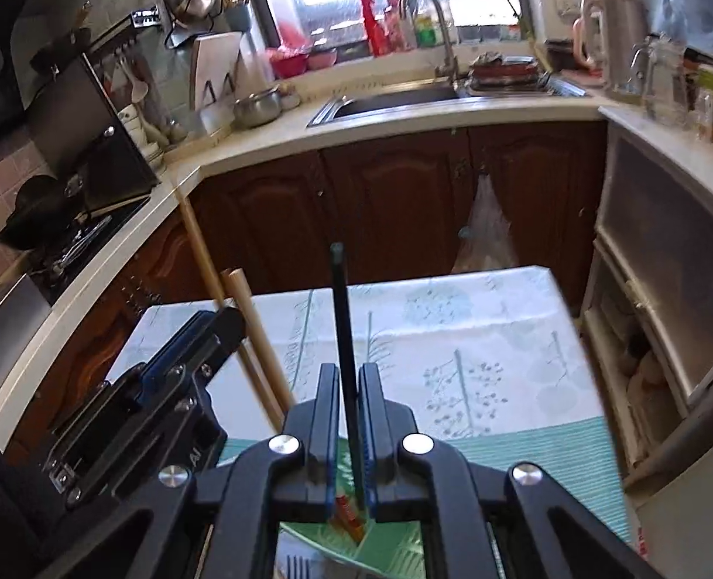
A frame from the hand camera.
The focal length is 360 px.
Operator: Pick the farther one: the point at (130, 188) or the point at (229, 14). Answer in JSON.
Robot: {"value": "point at (229, 14)"}
Operator: Range to the point at (429, 460)? Use inches. Answer in JSON.
Robot: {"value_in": 2.9}
Operator: Measure the straight-line distance from the point at (507, 198) to the point at (130, 188). Use inches. Answer in JSON.
Robot: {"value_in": 39.5}
Operator: How far is the point at (495, 245) from me, looking through this camera? Use inches. Answer in JSON.
Robot: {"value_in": 35.5}
